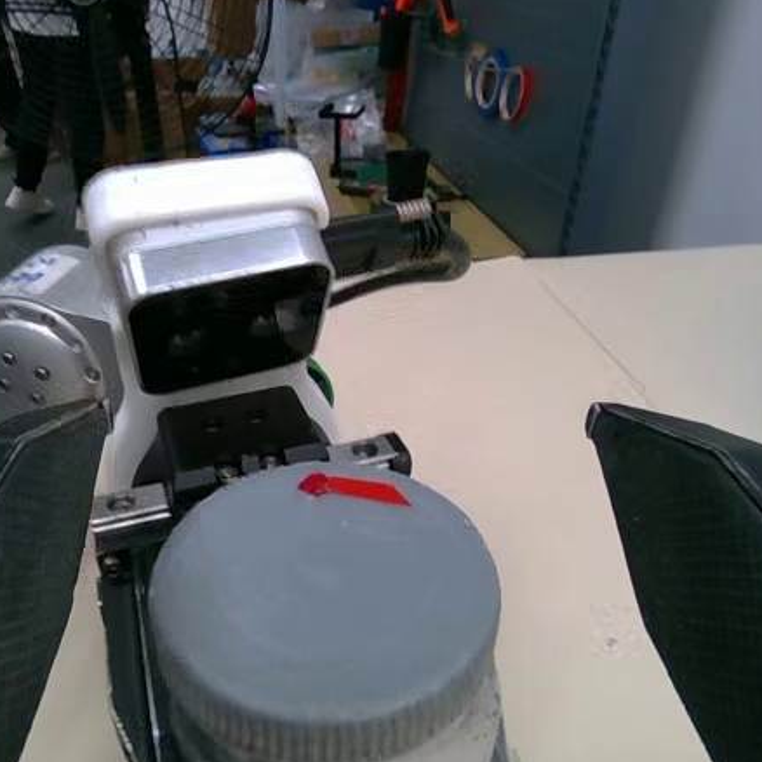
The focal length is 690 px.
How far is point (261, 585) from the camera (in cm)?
8.1
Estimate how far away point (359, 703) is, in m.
0.069
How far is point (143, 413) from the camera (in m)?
0.154
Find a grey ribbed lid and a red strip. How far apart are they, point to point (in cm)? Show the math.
Grey ribbed lid: at (324, 625), depth ≈ 7.6 cm
Red strip: at (317, 486), depth ≈ 9.9 cm
Difference across the image ≈ 1.3 cm
Depth difference = 9.9 - 7.6 = 2.3 cm
Total distance = √(difference across the image² + depth difference²) = √(1.3² + 2.3²) = 2.6 cm
